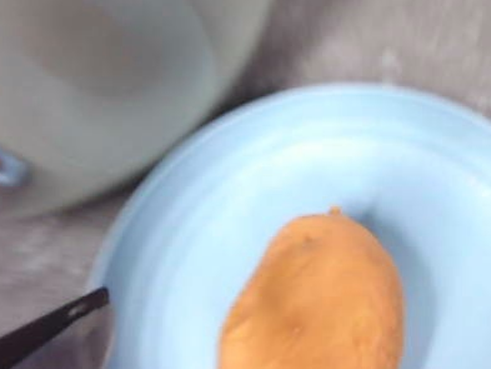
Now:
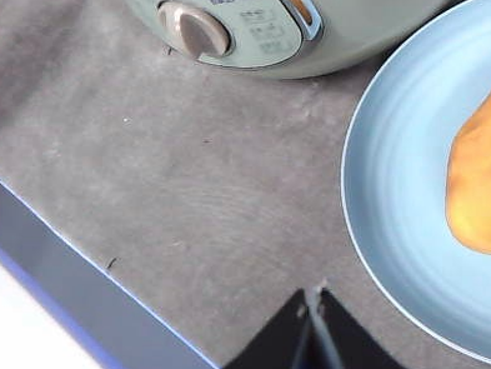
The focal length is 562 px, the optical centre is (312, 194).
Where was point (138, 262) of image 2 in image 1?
out of view
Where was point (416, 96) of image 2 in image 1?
[184, 236]
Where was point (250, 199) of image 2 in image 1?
out of view
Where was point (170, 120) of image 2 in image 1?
out of view
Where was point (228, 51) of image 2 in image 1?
out of view
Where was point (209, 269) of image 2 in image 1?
out of view
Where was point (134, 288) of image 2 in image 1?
out of view
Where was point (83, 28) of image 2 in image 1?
out of view
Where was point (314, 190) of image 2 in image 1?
out of view
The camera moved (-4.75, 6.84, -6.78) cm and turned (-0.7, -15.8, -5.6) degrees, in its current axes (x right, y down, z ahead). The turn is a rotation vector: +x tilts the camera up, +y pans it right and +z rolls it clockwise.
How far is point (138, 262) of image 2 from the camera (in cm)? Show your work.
Same point in image 1: out of view, so can't triangulate
Estimated depth ≈ 36.3 cm
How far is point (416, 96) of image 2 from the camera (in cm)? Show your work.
Same point in image 1: (184, 236)
Lens distortion: small
Corrected for the turn = (184, 236) rotated by (0.7, 15.8, 5.6) degrees = (338, 223)
Shift in y = 223 − 96 = 127 px
Pixels from centre = 223 − 194 = 29 px
Depth = (focal length × move down − pixels from centre × move ahead) / shift = (562 × 6.84 − 29 × (-6.78)) / 127 = (3844.08 − (-196.62)) / 127 = 4040.7 / 127 = 31.8 cm
